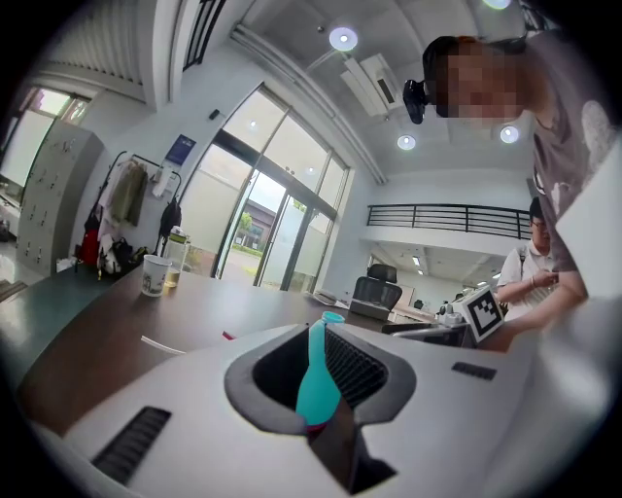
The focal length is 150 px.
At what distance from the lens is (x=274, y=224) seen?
2983 millimetres

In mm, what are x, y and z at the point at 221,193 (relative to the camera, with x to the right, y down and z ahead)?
(-1603, -989, 2248)

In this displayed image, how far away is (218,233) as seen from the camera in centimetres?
230.6

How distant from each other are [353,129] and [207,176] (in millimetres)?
3537

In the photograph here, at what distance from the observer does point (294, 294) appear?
0.869 metres

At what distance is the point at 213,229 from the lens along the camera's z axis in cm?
224.4

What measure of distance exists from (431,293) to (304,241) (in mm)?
5725

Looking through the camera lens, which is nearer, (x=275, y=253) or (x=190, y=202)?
(x=190, y=202)

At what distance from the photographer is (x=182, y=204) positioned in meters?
1.846

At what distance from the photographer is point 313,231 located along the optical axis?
3683 mm

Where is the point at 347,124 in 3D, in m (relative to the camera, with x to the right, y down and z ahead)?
(0.873, -3.111, 2.976)

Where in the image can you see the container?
(315, 383)

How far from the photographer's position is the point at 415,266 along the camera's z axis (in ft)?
17.181

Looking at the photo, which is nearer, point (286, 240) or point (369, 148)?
point (286, 240)

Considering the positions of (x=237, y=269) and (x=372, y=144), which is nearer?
(x=237, y=269)

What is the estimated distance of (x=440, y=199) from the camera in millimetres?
3175

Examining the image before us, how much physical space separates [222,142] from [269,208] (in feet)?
5.104

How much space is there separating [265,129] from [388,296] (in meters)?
3.635
